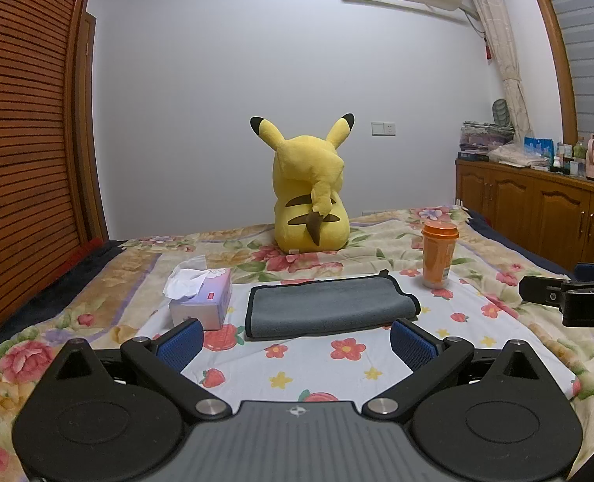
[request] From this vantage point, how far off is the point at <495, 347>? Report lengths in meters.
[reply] Approximately 0.349 m.
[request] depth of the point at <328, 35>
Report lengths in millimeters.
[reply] 1525 mm or so.
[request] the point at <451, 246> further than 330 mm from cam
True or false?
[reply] true
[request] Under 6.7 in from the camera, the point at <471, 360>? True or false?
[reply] true
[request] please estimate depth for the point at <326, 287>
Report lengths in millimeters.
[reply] I'd say 584 mm.
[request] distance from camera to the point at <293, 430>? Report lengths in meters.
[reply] Estimated at 0.051 m.
